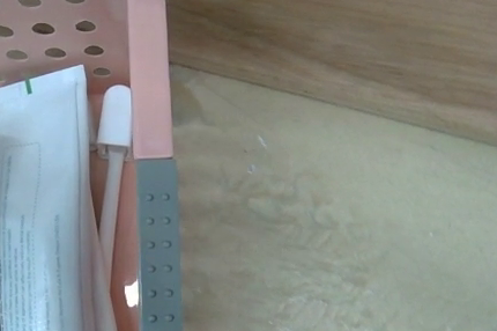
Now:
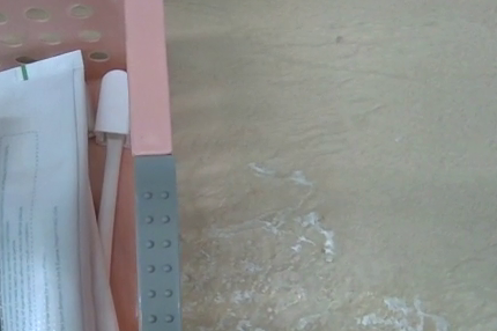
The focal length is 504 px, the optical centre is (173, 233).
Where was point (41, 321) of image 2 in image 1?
moved
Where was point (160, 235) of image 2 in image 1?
moved
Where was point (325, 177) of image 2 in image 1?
out of view
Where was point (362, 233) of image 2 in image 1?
out of view
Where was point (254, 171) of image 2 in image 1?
out of view
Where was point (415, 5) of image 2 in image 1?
out of view
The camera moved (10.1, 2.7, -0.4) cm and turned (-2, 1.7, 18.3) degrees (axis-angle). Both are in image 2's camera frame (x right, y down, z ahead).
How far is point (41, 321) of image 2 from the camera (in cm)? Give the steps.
Match in image 1: it moved, so can't triangulate
Depth by eye: about 17.1 cm
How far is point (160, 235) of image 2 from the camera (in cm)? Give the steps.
Match in image 1: it moved, so can't triangulate
Depth by eye: about 11.8 cm
